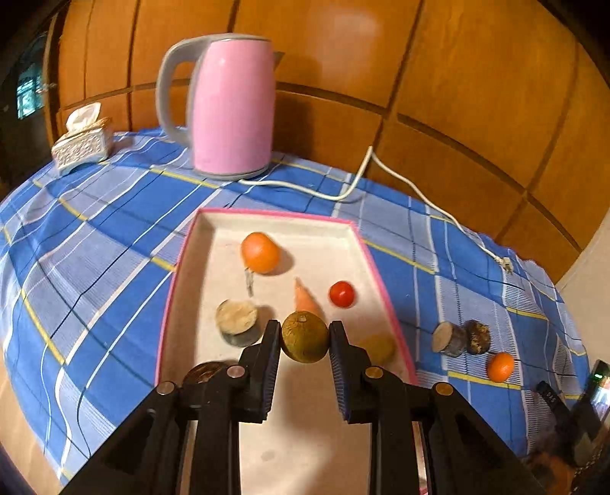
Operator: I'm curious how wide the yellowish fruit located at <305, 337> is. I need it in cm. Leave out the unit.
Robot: 2.2
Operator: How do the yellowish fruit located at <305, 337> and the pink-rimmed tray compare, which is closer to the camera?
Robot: yellowish fruit
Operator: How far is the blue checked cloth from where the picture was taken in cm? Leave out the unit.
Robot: 27.2
